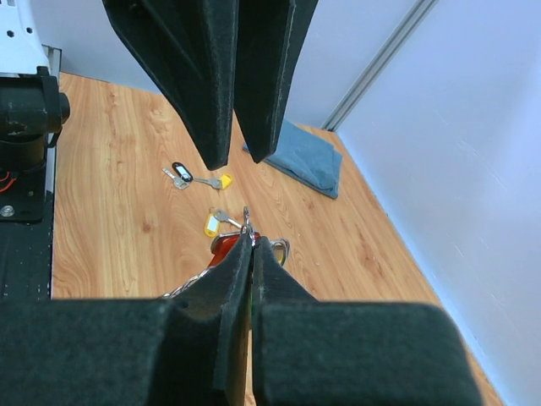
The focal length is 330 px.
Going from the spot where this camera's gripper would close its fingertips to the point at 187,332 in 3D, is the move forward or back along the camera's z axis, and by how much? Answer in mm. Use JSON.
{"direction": "back", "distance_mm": 108}

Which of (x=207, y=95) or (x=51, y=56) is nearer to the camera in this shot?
(x=207, y=95)

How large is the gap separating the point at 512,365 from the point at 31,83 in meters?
0.882

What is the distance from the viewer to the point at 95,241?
1.412 ft

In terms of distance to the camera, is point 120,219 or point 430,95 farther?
point 430,95

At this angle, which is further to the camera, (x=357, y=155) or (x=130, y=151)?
(x=357, y=155)

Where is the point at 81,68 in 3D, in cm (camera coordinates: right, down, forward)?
(-38.2, -27.1, 66.8)

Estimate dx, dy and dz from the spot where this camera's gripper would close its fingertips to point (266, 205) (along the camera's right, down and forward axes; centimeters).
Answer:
(0.4, -1.0, 48.7)

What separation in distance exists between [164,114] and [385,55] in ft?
1.968

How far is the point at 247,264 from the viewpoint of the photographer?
4.29 inches

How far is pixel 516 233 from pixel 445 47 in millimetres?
440

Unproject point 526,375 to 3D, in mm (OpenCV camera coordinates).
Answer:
(474, 319, 599)

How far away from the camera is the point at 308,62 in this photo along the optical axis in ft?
2.732

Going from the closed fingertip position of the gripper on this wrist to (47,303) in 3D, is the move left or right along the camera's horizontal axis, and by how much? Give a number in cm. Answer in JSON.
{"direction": "left", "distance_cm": 1.6}

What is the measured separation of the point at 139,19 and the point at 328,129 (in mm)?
945

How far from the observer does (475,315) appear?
67.2cm

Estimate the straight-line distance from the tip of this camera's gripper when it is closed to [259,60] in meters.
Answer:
0.080

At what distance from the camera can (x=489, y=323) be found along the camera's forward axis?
651mm

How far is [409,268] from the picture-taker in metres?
0.735

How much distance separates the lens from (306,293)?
0.084 meters

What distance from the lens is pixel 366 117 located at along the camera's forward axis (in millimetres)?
934

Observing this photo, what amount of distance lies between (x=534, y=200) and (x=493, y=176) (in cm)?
8.4

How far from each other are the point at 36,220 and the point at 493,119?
32.04 inches

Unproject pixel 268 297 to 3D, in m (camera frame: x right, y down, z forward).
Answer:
(0.000, 0.024, 0.080)

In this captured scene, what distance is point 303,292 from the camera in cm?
8.5

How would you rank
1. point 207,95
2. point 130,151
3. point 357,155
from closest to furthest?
point 207,95, point 130,151, point 357,155

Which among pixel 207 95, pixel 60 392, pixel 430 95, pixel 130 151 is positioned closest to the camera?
pixel 60 392
